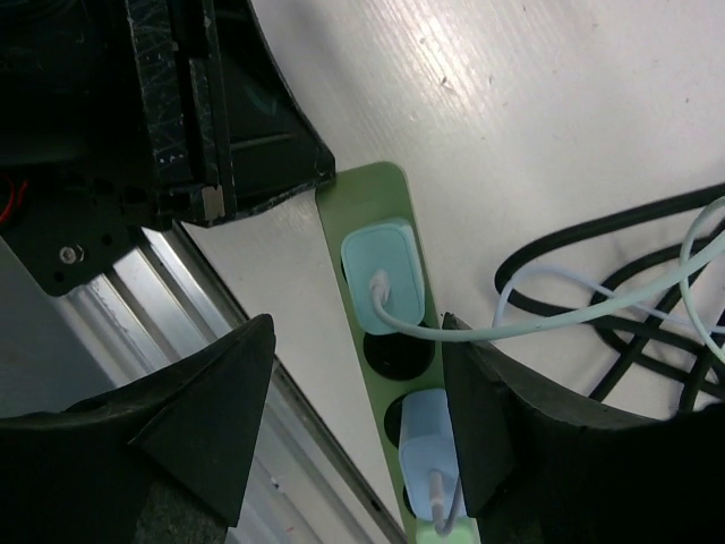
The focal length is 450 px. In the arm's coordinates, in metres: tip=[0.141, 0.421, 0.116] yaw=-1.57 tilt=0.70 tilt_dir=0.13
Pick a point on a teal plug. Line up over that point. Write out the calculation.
Teal plug: at (378, 252)
Where the gripper would land: (367, 303)
Error right in the image ≈ 0.004 m
Error up in the image ≈ 0.019 m
Image right, in the arm's axes = (cos(yaw), sin(yaw)) = (cos(-1.57), sin(-1.57)) = (0.001, -1.000)
Image up, in the arm's axes = (-sin(yaw), cos(yaw)) = (1.000, 0.001)
Move = error right × image right + error up × image up = 0.004 × (0.001, -1.000) + 0.019 × (1.000, 0.001) = (0.019, -0.004) m
New position = tip + move = (0.141, 0.421) + (0.019, -0.004) = (0.160, 0.417) m
Distance to move = √(0.019² + (-0.004)²) = 0.019 m
Lined up to begin with (within 0.02 m)? 0.019 < 0.02, so yes
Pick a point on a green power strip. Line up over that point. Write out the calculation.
Green power strip: at (368, 195)
Where the gripper would land: (367, 303)
Error right in the image ≈ -0.005 m
Error up in the image ≈ 0.041 m
Image right, in the arm's axes = (cos(yaw), sin(yaw)) = (cos(-1.57), sin(-1.57)) = (0.001, -1.000)
Image up, in the arm's axes = (-sin(yaw), cos(yaw)) = (1.000, 0.001)
Move = error right × image right + error up × image up = -0.005 × (0.001, -1.000) + 0.041 × (1.000, 0.001) = (0.041, 0.005) m
New position = tip + move = (0.141, 0.421) + (0.041, 0.005) = (0.182, 0.426) m
Distance to move = √(0.041² + 0.005²) = 0.041 m
Lined up to begin with (within 0.02 m)? 0.041 ≥ 0.02, so no
